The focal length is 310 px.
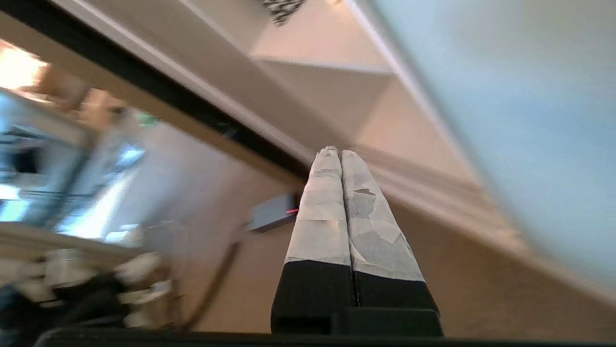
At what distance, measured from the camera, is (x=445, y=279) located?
0.769 m

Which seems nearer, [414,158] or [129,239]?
[414,158]

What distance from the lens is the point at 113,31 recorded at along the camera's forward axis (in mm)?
615

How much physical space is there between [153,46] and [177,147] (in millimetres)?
1534

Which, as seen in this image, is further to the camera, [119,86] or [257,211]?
[257,211]

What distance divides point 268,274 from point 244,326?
0.677ft

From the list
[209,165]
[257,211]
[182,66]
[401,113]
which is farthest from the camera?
[209,165]

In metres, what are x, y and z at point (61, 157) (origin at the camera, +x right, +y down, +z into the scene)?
(-2.516, -0.178, 3.137)

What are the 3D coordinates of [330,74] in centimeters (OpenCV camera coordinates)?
(6.2, -28.5, 88.4)

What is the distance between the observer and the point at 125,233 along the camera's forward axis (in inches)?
82.11

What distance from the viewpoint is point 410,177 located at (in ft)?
2.805

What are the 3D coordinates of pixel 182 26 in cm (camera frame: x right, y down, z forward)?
(-27.1, -31.8, 66.1)

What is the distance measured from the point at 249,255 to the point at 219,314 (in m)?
0.263

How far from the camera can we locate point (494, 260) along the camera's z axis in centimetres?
71.9

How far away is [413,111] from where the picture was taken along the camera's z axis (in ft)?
3.000

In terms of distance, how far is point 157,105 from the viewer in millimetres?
770

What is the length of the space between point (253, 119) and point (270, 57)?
221mm

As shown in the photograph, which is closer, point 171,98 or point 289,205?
point 171,98

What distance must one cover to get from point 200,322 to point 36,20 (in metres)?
1.140

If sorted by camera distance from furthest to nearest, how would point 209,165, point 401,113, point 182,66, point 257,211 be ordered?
point 209,165 → point 257,211 → point 401,113 → point 182,66

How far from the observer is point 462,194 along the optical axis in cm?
74.7

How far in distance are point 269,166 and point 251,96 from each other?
0.294 meters

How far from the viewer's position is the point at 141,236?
1.929 metres
